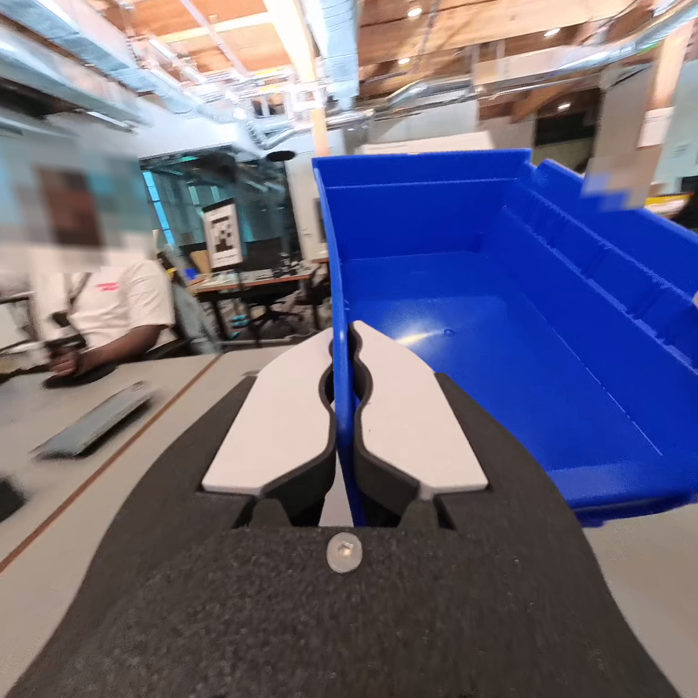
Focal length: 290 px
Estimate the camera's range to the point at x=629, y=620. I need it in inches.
10 in
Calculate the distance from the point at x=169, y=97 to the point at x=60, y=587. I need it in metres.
5.38 m
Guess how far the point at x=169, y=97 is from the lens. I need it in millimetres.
3833 mm
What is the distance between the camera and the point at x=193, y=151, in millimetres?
4798 mm
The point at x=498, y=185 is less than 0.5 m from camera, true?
yep
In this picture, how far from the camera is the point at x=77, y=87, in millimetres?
3209 mm
